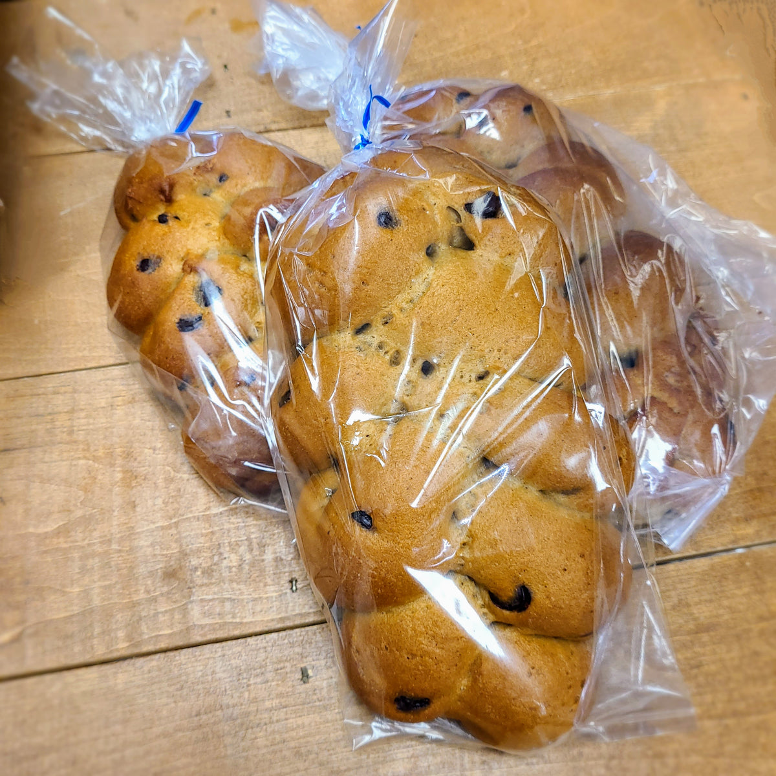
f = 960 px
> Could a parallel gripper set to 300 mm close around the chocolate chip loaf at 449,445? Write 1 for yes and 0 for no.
1
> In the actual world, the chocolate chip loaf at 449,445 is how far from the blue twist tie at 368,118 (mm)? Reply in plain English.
180 mm or so.
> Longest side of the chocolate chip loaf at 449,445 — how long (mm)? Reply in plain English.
close to 249 mm
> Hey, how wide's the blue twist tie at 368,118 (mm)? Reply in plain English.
Somewhere near 4 mm.
